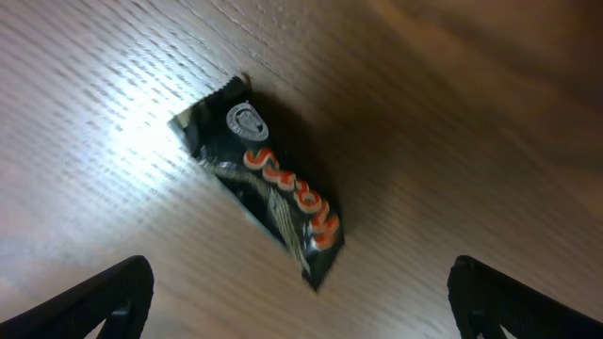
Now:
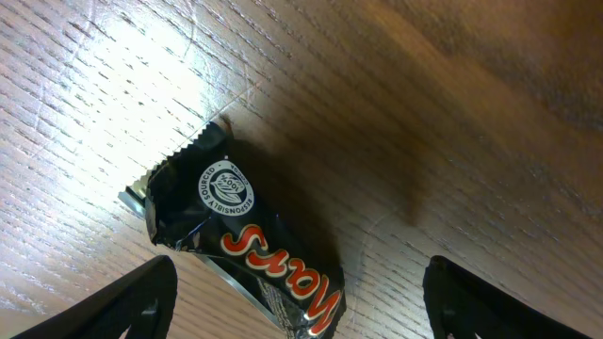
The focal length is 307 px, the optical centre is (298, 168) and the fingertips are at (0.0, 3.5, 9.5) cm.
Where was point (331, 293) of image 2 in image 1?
[330, 216]
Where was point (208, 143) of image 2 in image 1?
[232, 92]
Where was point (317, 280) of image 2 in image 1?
[319, 201]
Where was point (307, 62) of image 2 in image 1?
[309, 27]
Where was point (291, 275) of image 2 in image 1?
[298, 191]
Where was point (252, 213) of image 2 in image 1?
[266, 142]
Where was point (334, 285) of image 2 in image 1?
[332, 211]
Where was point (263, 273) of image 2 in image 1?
[276, 185]
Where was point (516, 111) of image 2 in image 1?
[470, 62]
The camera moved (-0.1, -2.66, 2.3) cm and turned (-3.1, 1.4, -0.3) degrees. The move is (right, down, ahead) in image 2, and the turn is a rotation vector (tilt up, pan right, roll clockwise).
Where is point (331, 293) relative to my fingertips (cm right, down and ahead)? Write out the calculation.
In image 1: (330, 216)
Lens distortion: small
Without the rotation = (330, 216) rotated by (3.1, -1.4, 0.3) degrees = (322, 199)
Shift in y = 199 − 293 = -94 px
Pixels from centre = 199 − 168 = 31 px
Depth = (focal length × move down − pixels from centre × move ahead) / shift = (307 × (-2.66) − 31 × 2.3) / (-94) = (-816.62 − 71.3) / (-94) = -887.92 / (-94) = 9.4 cm
Right of the camera = (x − centre x) × depth / focal length = (331 − 298) × 9.4 / 307 = 1.0 cm
Down from the camera = (y − centre y) × depth / focal length = (293 − 168) × 9.4 / 307 = 3.8 cm
Offset = (right, down, depth) − fingertips = (1.0, 3.8, 9.4) − (0.0, 3.5, 9.5) = (1.0, 0.3, -0.1) cm
Would the fingertips close on that exact spot? yes
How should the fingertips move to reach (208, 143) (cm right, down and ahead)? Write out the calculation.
In image 1: (232, 92)
Lens distortion: small
Without the rotation = (232, 92) rotated by (3.1, -1.4, 0.3) degrees = (223, 73)
Shift in y = 73 − 143 = -70 px
Pixels from centre = 73 − 168 = -95 px
Depth = (focal length × move down − pixels from centre × move ahead) / shift = (307 × (-2.66) − (-95) × 2.3) / (-70) = (-816.62 − (-218.5)) / (-70) = -598.12 / (-70) = 8.5 cm
Right of the camera = (x − centre x) × depth / focal length = (208 − 298) × 8.5 / 307 = -2.5 cm
Down from the camera = (y − centre y) × depth / focal length = (143 − 168) × 8.5 / 307 = -0.7 cm
Offset = (right, down, depth) − fingertips = (-2.5, -0.7, 8.5) − (0.0, 3.5, 9.5) = (-2.5, -4.2, -1.0) cm
Would the fingertips close on that exact spot? no
